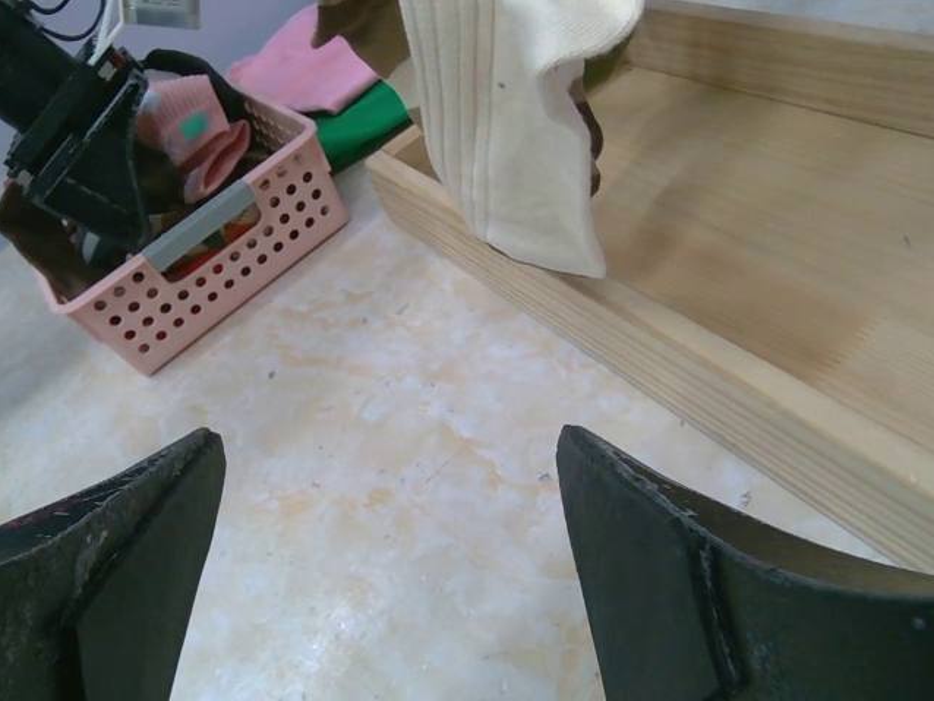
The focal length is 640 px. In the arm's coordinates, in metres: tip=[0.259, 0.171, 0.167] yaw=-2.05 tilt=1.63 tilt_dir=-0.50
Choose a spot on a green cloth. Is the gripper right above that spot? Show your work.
Green cloth: pixel (353, 133)
Going straight down, the gripper lands at: (516, 656)
Gap right in the image ~ -0.079 m
Gap up in the image ~ 0.408 m
Image right, in the arm's axes = (cos(yaw), sin(yaw)) = (cos(-2.05), sin(-2.05)) = (-0.461, -0.887)
Image up, in the arm's axes = (-sin(yaw), cos(yaw)) = (0.887, -0.461)
Move = gap right * image right + gap up * image up = -0.079 * (-0.461, -0.887) + 0.408 * (0.887, -0.461) = (0.398, -0.118) m
Goal = tip + move = (0.259, 0.171) + (0.398, -0.118) = (0.657, 0.053) m
Distance to move = sqrt(0.398**2 + (-0.118)**2) = 0.415 m
Lined up (within 0.02 m)? 0.415 >= 0.02, so no
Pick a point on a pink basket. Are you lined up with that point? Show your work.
Pink basket: pixel (141, 312)
Going straight down, the gripper lands at: (516, 656)
Gap right in the image ~ -0.214 m
Gap up in the image ~ 0.220 m
Image right, in the arm's axes = (cos(yaw), sin(yaw)) = (cos(-2.05), sin(-2.05)) = (-0.461, -0.887)
Image up, in the arm's axes = (-sin(yaw), cos(yaw)) = (0.887, -0.461)
Move = gap right * image right + gap up * image up = -0.214 * (-0.461, -0.887) + 0.220 * (0.887, -0.461) = (0.294, 0.088) m
Goal = tip + move = (0.259, 0.171) + (0.294, 0.088) = (0.553, 0.259) m
Distance to move = sqrt(0.294**2 + 0.088**2) = 0.307 m
Lined up (within 0.02 m)? 0.307 >= 0.02, so no
